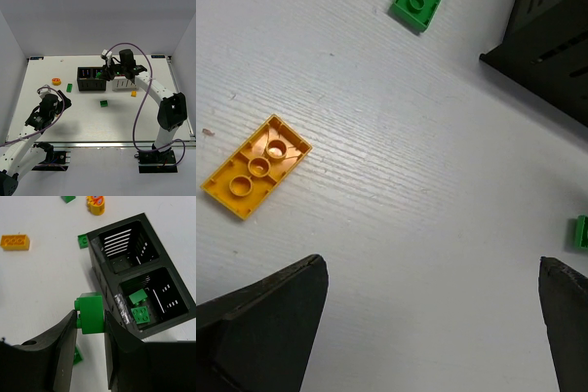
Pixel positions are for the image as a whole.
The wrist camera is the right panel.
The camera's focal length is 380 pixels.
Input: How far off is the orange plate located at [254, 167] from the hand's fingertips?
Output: 16.1 cm
